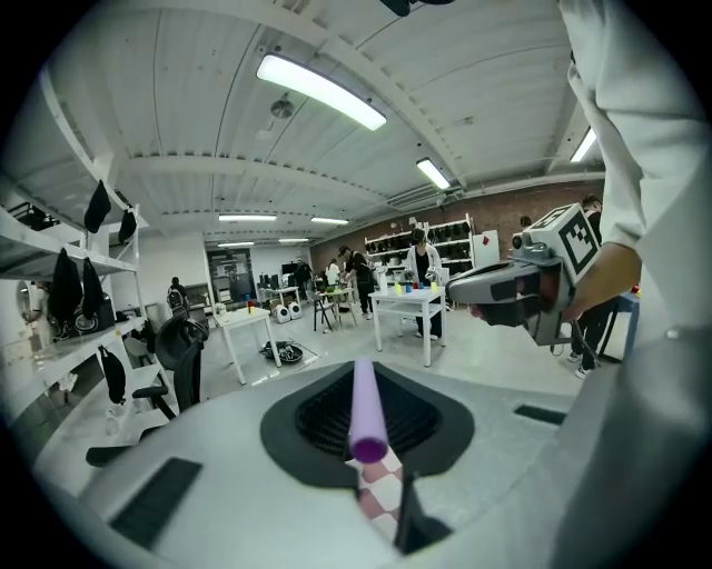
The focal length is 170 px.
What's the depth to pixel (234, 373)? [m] 1.730 meters
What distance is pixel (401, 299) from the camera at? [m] 1.751 meters
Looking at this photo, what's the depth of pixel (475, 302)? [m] 0.171 meters
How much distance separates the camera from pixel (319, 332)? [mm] 2990 millimeters
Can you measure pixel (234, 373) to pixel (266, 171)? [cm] 288.3 centimeters
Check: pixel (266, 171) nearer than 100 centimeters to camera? no
